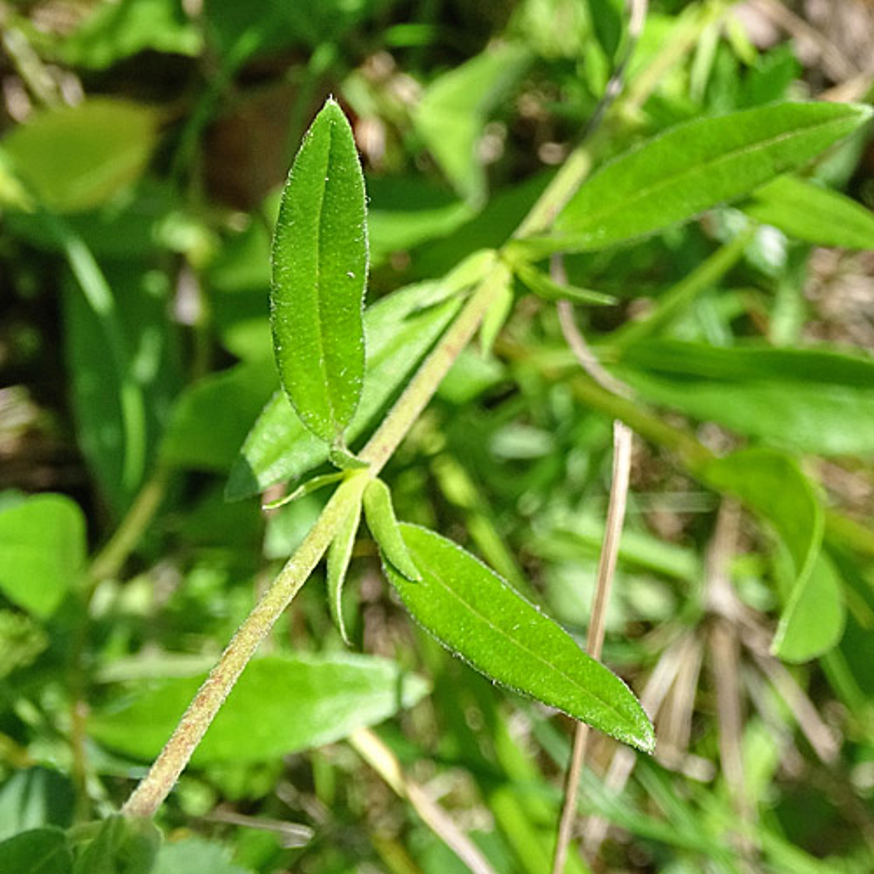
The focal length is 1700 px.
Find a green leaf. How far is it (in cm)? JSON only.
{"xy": [320, 278], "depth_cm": 15.1}
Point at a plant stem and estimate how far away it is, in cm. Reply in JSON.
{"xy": [242, 654], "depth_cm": 14.3}
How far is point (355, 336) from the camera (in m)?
0.152
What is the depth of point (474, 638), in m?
0.150
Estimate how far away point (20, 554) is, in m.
0.197
